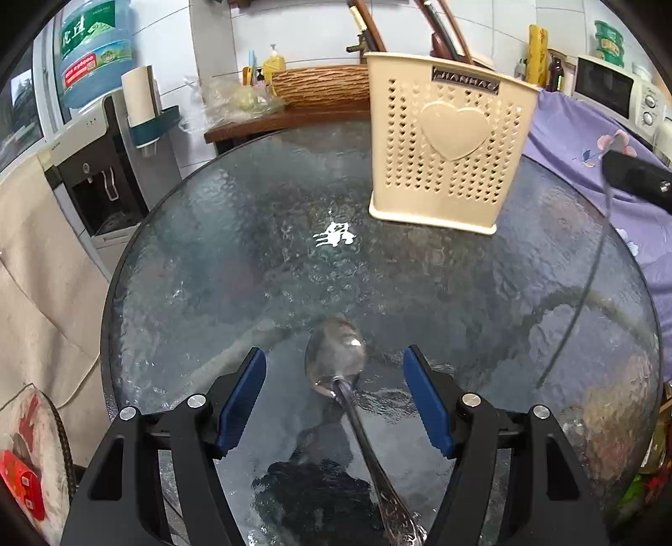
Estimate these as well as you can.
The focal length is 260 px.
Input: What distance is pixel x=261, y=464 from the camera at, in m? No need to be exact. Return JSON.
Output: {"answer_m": 0.11}
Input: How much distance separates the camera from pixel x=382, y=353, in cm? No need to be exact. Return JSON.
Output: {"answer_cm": 15}
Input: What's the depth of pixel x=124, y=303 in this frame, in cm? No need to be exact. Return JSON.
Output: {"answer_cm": 19}
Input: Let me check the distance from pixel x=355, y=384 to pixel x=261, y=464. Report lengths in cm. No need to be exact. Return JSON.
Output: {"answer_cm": 7}
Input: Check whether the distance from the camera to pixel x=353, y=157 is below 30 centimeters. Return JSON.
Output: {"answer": false}
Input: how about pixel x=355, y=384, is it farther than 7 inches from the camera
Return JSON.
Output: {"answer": false}
